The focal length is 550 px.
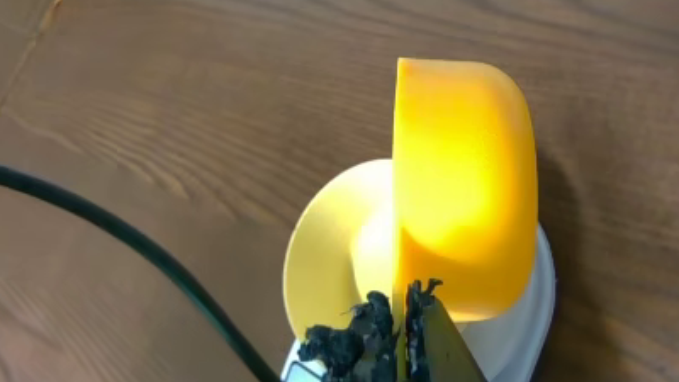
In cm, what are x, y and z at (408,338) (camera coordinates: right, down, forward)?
(1.1, 2.2, 8.6)

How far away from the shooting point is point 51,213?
0.672 meters

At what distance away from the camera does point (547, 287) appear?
0.304 metres

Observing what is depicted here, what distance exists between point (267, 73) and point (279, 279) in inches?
8.10

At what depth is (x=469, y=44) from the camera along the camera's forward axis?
41.2cm

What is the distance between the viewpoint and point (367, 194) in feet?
1.109

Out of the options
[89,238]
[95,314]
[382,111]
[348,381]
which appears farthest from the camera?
[89,238]

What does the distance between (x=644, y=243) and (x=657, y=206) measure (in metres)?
0.023

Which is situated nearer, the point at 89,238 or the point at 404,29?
the point at 404,29

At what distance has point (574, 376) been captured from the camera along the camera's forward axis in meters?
0.302

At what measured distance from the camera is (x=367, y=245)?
35.6 centimetres

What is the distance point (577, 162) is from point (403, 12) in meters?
0.207

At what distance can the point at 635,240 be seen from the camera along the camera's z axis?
0.304 meters

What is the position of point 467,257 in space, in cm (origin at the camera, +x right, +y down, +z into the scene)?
(3.2, 1.6, 13.7)

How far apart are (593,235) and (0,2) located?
0.885 m

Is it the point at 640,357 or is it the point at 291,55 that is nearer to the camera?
the point at 640,357

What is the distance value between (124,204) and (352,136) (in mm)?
282

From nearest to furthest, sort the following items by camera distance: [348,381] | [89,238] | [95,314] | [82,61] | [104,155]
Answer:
[348,381] < [95,314] < [89,238] < [104,155] < [82,61]

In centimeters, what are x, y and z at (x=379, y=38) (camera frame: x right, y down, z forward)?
(3.5, -13.3, 46.8)

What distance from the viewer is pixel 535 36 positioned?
1.249ft

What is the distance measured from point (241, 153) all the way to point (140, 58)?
256 millimetres

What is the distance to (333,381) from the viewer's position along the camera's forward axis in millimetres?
74
